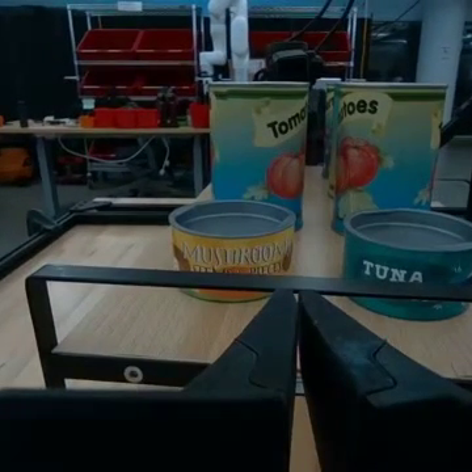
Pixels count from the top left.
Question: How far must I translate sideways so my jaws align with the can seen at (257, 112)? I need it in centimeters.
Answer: 1.5 cm to the left

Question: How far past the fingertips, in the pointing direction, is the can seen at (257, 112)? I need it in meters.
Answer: 0.177 m

